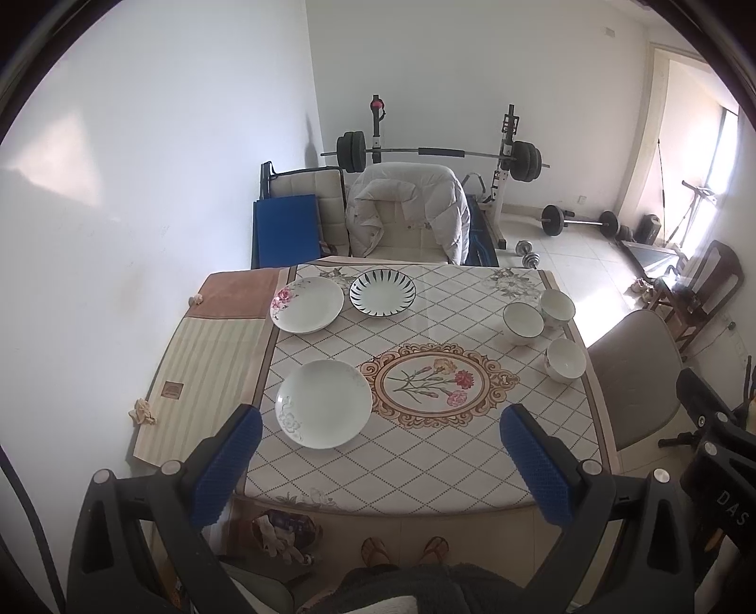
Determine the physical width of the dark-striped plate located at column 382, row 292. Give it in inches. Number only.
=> 7.5
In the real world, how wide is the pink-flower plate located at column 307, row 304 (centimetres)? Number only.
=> 21.4
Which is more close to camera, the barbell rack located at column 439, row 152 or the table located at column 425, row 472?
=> table
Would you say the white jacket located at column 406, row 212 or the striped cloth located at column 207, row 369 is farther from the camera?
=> white jacket
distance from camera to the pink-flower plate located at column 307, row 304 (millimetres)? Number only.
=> 804
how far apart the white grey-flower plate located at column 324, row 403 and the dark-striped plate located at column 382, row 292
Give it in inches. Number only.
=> 14.4
